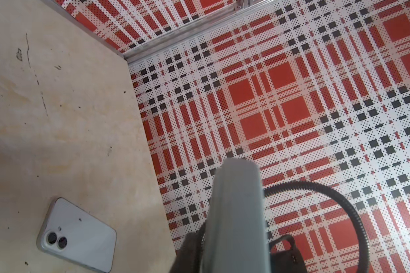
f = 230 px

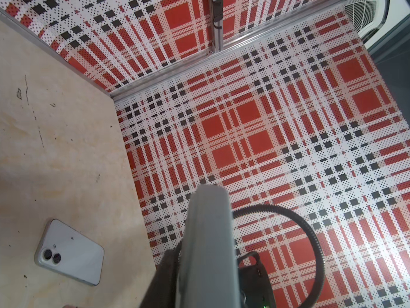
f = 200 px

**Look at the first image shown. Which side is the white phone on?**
Left

